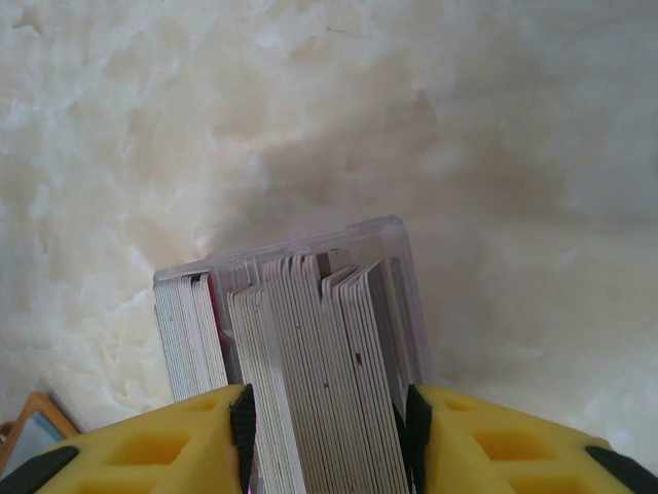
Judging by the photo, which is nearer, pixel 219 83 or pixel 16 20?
pixel 219 83

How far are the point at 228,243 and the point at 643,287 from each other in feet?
0.525

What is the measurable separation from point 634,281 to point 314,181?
11.8 centimetres

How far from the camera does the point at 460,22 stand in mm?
142

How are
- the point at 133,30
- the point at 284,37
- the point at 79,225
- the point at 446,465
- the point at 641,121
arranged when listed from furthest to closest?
the point at 79,225, the point at 133,30, the point at 284,37, the point at 641,121, the point at 446,465

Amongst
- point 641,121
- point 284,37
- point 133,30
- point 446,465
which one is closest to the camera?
point 446,465

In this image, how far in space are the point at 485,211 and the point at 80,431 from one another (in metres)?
0.264

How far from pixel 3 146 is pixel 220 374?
0.242m

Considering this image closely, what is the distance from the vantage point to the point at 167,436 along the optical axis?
7.0cm

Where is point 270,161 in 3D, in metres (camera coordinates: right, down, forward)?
(-0.025, -0.039, 0.177)

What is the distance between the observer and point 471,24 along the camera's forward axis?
0.140 meters

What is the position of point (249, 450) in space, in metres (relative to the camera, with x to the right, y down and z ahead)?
(-0.019, 0.046, 0.094)

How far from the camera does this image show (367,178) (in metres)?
0.160

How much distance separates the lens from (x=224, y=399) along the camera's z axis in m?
0.081

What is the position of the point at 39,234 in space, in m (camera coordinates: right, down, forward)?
(-0.179, -0.011, 0.247)

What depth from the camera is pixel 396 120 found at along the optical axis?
15.3 cm

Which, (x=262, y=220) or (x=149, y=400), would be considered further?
(x=149, y=400)

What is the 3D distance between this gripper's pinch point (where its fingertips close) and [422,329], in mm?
71

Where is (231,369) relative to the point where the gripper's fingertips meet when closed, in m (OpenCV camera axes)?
(-0.030, 0.000, 0.027)

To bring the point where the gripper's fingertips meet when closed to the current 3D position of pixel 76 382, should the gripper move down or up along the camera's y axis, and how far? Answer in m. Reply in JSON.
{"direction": "down", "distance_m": 0.045}

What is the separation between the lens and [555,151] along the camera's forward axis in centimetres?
13.3

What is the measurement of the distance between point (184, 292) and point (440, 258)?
0.091 metres

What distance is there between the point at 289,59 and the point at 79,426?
0.802ft

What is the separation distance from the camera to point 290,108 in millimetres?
171

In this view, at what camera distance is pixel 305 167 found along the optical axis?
6.70 inches

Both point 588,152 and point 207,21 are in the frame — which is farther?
point 207,21

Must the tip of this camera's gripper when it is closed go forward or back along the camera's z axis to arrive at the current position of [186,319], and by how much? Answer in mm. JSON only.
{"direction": "forward", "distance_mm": 35}
